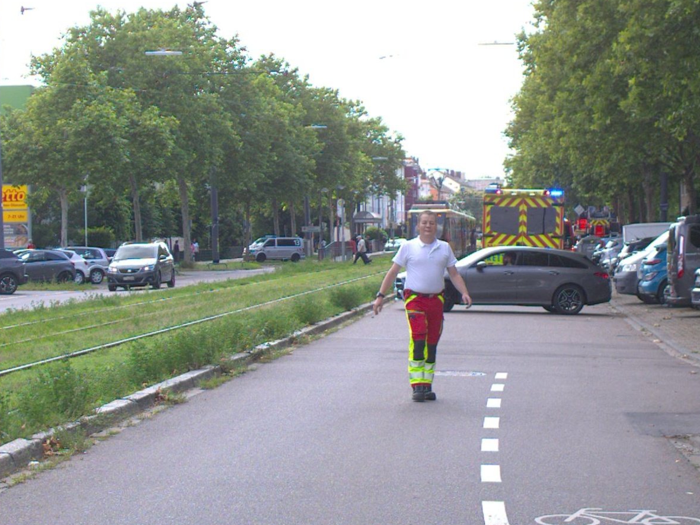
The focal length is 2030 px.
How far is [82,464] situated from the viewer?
13066mm

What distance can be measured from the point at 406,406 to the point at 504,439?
2.96 metres

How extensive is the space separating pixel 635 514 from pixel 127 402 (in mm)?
6756

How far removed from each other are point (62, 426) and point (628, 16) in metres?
33.8

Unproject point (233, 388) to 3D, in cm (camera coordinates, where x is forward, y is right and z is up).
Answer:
(1988, -114, -123)

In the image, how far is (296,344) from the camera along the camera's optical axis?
2727 centimetres

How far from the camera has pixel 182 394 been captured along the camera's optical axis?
1811cm

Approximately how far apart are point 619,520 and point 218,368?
10.5m

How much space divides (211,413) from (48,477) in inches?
191

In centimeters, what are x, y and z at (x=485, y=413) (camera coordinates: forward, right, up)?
(1768, 117, -130)

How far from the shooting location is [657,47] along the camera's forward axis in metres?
42.2

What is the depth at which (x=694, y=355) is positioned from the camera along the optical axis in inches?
1078

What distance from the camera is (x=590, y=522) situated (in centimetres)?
1074

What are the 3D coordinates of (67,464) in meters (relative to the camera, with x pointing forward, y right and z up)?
(12.94, -1.81, -1.29)

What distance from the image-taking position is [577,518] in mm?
10840

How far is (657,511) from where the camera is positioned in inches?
443

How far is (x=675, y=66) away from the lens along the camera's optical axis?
1774 inches
